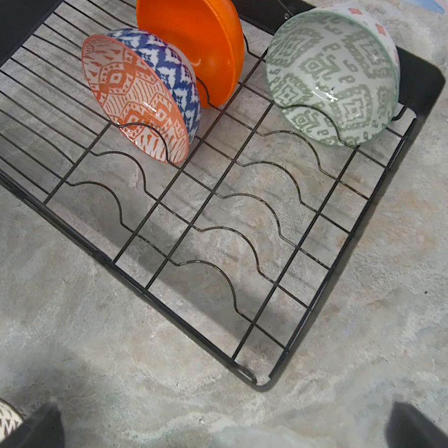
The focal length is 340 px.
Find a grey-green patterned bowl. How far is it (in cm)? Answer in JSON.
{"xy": [329, 64], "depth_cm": 32.5}
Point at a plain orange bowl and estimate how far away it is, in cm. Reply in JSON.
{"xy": [186, 9], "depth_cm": 29.9}
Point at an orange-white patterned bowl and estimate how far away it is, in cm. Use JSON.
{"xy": [134, 99], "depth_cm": 34.2}
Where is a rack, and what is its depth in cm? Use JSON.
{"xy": [230, 235], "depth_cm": 32.4}
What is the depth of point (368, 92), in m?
0.315
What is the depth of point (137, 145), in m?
0.347
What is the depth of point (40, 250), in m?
0.333
